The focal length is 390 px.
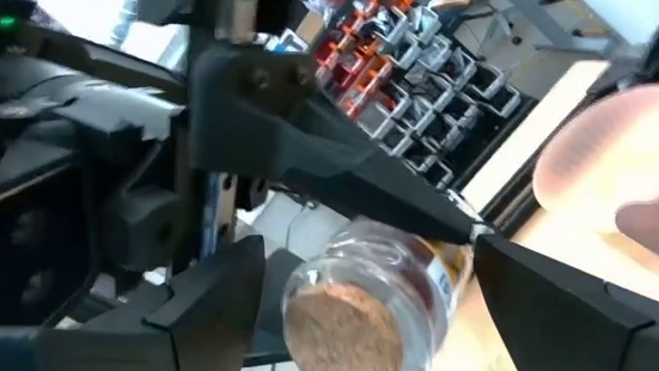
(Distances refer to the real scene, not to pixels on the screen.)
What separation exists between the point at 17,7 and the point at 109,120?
0.391ft

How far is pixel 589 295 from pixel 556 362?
16 millimetres

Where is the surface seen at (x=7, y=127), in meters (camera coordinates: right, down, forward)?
(-0.079, -0.014, 0.093)

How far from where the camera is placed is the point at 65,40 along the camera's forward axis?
0.20 meters

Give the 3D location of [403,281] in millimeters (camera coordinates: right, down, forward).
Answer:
(17, 22, 90)

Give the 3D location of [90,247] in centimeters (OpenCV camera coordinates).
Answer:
(-7.2, 1.9, 11.6)

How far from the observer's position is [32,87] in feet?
0.45

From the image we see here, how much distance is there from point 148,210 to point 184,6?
5.8 cm

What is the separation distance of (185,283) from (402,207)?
0.185 ft

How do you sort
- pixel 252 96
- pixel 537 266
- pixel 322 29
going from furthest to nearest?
pixel 322 29 > pixel 252 96 > pixel 537 266

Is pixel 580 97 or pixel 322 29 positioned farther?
pixel 322 29

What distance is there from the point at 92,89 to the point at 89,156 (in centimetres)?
3.9

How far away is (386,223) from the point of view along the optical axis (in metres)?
0.11

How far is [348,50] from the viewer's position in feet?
6.62

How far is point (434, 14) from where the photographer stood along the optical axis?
1922 mm

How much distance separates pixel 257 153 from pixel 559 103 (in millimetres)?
664

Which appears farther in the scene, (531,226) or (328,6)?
(328,6)

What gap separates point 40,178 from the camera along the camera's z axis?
0.308 feet

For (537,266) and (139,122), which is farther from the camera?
(139,122)

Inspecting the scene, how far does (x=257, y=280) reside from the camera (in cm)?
9.8

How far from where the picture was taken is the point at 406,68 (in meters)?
2.03

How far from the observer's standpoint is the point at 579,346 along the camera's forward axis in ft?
0.22

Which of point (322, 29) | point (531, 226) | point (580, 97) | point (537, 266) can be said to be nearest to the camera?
point (537, 266)
